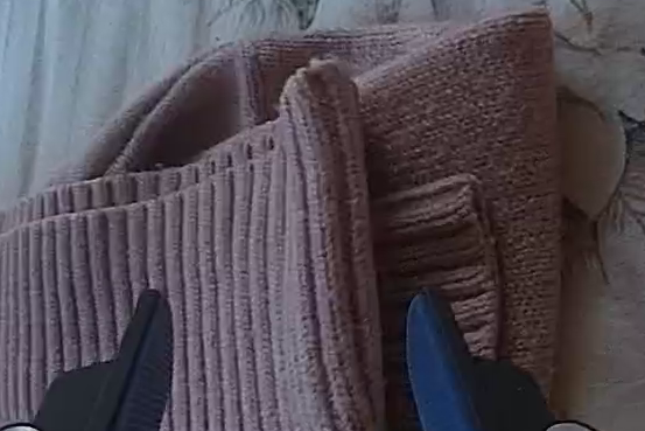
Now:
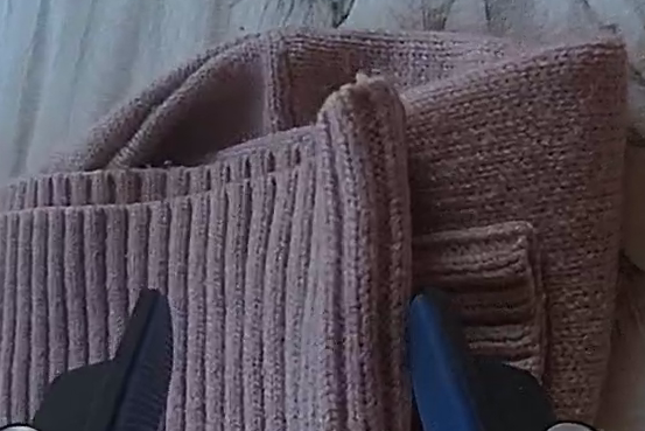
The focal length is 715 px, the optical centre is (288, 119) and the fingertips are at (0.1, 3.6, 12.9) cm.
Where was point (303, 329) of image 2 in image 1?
[283, 288]
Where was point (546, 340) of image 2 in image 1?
[498, 278]
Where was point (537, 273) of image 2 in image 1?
[483, 219]
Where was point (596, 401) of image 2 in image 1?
[552, 332]
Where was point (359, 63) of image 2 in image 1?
[316, 54]
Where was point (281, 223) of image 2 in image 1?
[260, 201]
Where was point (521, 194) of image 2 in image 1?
[464, 151]
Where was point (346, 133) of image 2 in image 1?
[304, 109]
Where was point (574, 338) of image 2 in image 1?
[525, 275]
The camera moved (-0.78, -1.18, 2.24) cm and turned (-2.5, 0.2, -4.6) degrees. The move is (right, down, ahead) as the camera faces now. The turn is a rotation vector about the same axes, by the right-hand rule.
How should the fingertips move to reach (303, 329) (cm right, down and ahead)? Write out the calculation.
In image 1: (283, 288)
Lens distortion: small
Without the rotation = (283, 288) rotated by (2.5, -0.2, 4.6) degrees = (268, 254)
Disparity in y = 254 − 329 = -75 px
Pixels from centre = 254 − 119 = 135 px
Depth = (focal length × move down − pixels from centre × move ahead) / disparity = (715 × (-1.18) − 135 × 2.24) / (-75) = (-843.7 − 302.4) / (-75) = -1146.1 / (-75) = 15.3 cm
Right of the camera = (x − centre x) × depth / focal length = (303 − 288) × 15.3 / 715 = 0.3 cm
Down from the camera = (y − centre y) × depth / focal length = (329 − 119) × 15.3 / 715 = 4.5 cm
From the fingertips = (right, down, depth) − fingertips = (0.3, 4.5, 15.3) − (0.1, 3.6, 12.9) = (0.2, 0.9, 2.4) cm
Between the fingers? no
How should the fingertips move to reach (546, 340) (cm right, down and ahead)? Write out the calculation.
In image 1: (498, 278)
Lens distortion: too large to triangulate
Estimated depth ≈ 13.0 cm
Right of the camera ≈ 5.1 cm
Down from the camera ≈ 4.4 cm
From the fingertips = (right, down, depth) − fingertips = (5.1, 4.4, 13.0) − (0.1, 3.6, 12.9) = (5.0, 0.8, 0.1) cm
Between the fingers? maybe
